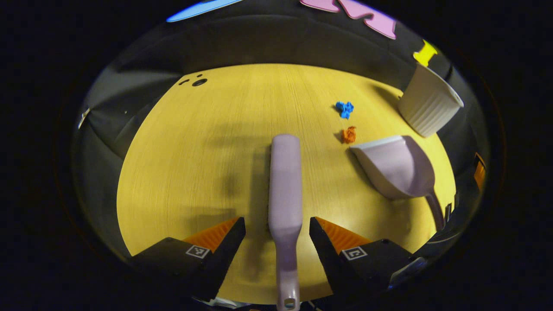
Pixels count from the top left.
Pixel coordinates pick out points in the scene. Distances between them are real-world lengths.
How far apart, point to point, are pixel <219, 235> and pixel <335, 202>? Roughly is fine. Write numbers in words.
Seventeen centimetres
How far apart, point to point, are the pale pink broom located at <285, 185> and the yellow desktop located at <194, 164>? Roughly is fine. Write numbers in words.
Sixteen centimetres
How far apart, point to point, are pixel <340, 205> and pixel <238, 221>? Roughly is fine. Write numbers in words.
Fifteen centimetres
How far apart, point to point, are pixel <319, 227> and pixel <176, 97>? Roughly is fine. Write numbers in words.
Forty-nine centimetres
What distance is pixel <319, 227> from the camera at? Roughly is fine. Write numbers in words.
Eleven centimetres
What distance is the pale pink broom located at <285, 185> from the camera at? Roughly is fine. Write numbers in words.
Fourteen centimetres
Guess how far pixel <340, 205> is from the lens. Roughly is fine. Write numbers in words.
Eighteen centimetres
